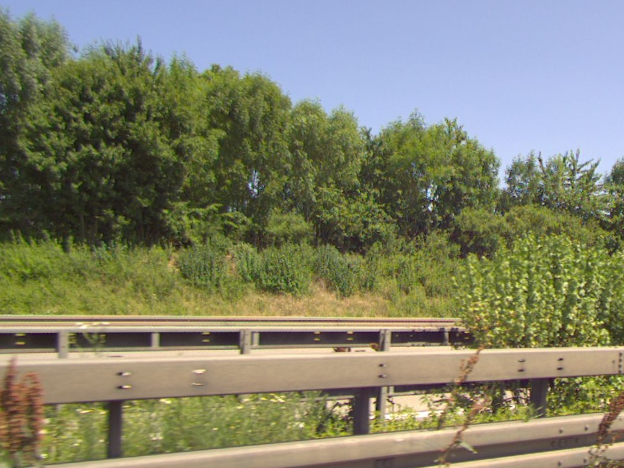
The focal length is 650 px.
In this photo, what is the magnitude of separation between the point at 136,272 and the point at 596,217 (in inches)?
1138

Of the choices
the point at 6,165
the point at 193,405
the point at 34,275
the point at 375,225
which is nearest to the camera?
the point at 193,405

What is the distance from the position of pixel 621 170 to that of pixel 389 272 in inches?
822

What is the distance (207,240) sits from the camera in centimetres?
2973

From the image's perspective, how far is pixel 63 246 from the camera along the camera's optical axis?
27.9 m

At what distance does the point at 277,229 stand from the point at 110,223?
7.19 m

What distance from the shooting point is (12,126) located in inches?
1126

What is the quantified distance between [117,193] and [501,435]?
86.8 feet

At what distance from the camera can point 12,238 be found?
27.0 m

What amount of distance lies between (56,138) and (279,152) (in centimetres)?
945

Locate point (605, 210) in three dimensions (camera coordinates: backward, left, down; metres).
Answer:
(-40.64, -19.16, -1.65)

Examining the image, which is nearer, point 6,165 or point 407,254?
point 6,165

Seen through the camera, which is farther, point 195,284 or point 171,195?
point 171,195

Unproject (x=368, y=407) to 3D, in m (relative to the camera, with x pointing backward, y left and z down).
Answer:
(-5.96, -0.52, 1.54)

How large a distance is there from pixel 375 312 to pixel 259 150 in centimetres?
870

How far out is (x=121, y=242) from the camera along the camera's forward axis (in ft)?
92.1

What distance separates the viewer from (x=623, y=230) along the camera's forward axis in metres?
40.0

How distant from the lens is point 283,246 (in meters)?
29.6

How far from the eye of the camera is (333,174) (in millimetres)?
37904

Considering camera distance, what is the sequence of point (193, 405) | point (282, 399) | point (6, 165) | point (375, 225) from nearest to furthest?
point (193, 405)
point (282, 399)
point (6, 165)
point (375, 225)

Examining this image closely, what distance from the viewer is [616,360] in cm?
431

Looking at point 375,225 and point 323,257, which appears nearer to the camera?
point 323,257

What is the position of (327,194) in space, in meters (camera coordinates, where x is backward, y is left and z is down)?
(-31.77, -0.81, -1.77)
